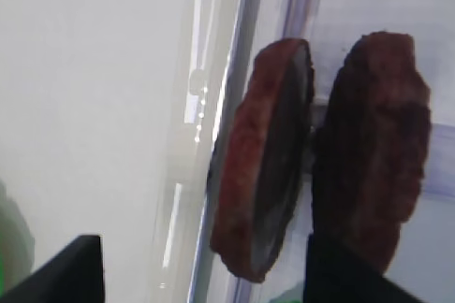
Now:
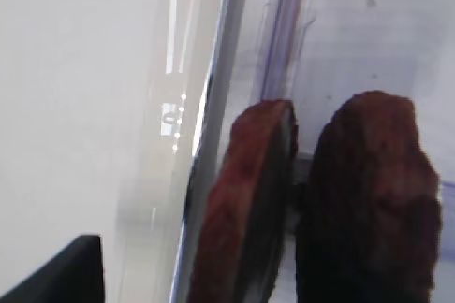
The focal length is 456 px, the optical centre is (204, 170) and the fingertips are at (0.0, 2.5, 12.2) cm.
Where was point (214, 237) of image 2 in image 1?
[240, 141]
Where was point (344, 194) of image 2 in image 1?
[352, 120]
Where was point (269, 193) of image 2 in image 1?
[287, 115]
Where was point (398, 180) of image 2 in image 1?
[394, 90]
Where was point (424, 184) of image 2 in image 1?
[416, 94]
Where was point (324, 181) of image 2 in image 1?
[336, 117]
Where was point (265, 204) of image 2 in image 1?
[283, 123]
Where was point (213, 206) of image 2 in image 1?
[240, 118]
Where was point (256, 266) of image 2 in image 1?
[275, 178]
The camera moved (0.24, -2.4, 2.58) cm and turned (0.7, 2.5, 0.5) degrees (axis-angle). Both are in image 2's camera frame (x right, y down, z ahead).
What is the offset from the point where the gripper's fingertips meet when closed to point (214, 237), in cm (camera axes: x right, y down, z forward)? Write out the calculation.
In image 1: (240, 141)
Lens distortion: small
With the camera's turn undone = (240, 141) rotated by (-0.7, -2.5, -0.5) degrees = (220, 146)
Parallax in y = 146 - 237 = -91 px
Pixels from centre = 146 - 170 = -24 px
Depth = (focal length × move down - pixels from centre × move ahead) / parallax = (456 × (-2.4) - (-24) × 2.58) / (-91) = (-1094.4 - (-61.92)) / (-91) = -1032.48 / (-91) = 11.3 cm
Right of the camera = (x - centre x) × depth / focal length = (214 - 204) × 11.3 / 456 = 0.2 cm
Down from the camera = (y - centre y) × depth / focal length = (237 - 170) × 11.3 / 456 = 1.7 cm
Offset = (right, down, depth) - fingertips = (0.2, 1.7, 11.3) - (0.0, 2.5, 12.2) = (0.2, -0.8, -0.9) cm
Would the fingertips close on that exact spot? maybe
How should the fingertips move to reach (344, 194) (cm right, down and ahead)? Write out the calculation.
In image 1: (352, 120)
Lens distortion: small
With the camera's turn undone = (352, 120) rotated by (-0.7, -2.5, -0.5) degrees = (330, 125)
Parallax in y = 125 - 194 = -69 px
Pixels from centre = 125 - 170 = -45 px
Depth = (focal length × move down - pixels from centre × move ahead) / parallax = (456 × (-2.4) - (-45) × 2.58) / (-69) = (-1094.4 - (-116.1)) / (-69) = -978.3 / (-69) = 14.2 cm
Right of the camera = (x - centre x) × depth / focal length = (344 - 204) × 14.2 / 456 = 4.4 cm
Down from the camera = (y - centre y) × depth / focal length = (194 - 170) × 14.2 / 456 = 0.7 cm
Offset = (right, down, depth) - fingertips = (4.4, 0.7, 14.2) - (0.0, 2.5, 12.2) = (4.4, -1.8, 2.0) cm
Would the fingertips close on that exact spot? no
